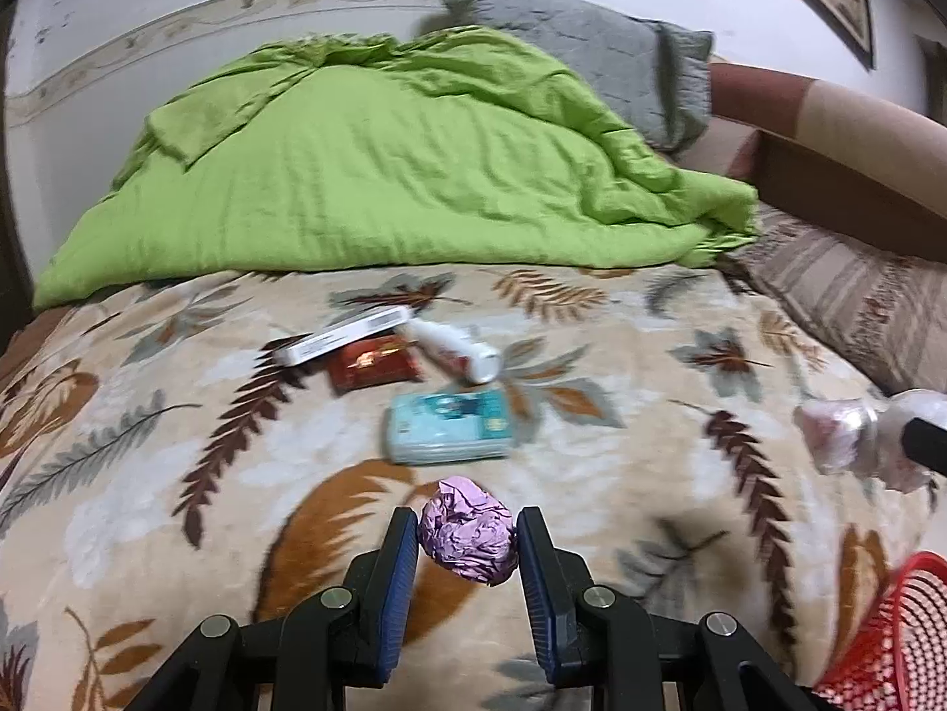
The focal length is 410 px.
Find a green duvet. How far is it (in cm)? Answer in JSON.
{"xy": [450, 146], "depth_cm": 54.4}
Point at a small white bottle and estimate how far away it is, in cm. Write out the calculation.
Pixel: (464, 356)
Endpoints: (442, 365), (461, 330)
Apparent size = √((461 − 442)² + (365 − 330)²) = 40 px
True size ≈ 3.3 cm
Distance from the camera = focal length × true size / apparent size = 410 × 3.3 / 40 = 33.8 cm
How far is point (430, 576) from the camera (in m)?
0.192
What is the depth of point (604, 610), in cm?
7.3
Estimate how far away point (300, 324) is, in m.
0.379
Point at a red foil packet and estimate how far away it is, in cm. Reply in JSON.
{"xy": [369, 362], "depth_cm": 29.9}
